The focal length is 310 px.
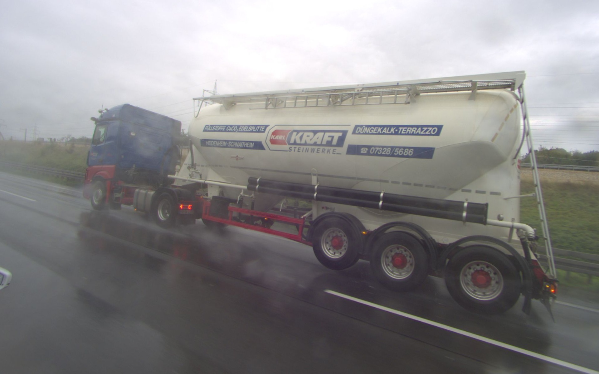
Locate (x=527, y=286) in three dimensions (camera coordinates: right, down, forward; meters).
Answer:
(3.43, 1.34, 4.66)

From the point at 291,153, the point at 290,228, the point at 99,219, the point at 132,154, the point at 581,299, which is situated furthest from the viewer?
the point at 99,219

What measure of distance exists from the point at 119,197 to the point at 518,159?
10929 mm

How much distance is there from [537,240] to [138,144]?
1089cm

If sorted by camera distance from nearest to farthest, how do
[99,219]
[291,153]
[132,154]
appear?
[291,153]
[132,154]
[99,219]

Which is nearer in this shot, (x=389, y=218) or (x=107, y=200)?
(x=389, y=218)

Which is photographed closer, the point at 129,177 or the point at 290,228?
the point at 290,228

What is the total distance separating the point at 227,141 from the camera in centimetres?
785

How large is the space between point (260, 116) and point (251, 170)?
4.19 ft

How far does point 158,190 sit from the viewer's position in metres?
10.4

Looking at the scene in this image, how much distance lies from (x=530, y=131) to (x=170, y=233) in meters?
8.06

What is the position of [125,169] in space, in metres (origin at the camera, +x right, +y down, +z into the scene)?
(-5.85, -0.84, 10.25)

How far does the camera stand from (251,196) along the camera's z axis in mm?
7961

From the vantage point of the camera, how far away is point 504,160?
196 inches

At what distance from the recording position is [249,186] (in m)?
7.71

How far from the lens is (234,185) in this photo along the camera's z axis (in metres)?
7.94

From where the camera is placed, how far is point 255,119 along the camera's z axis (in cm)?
750

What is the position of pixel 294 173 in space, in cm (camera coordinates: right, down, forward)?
(-13, -47, 695)

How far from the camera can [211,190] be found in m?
9.82

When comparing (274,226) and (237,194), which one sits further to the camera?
(237,194)

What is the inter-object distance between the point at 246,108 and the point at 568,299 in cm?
744

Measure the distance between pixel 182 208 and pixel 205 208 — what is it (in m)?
0.83

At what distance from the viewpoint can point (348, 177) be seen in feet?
20.6
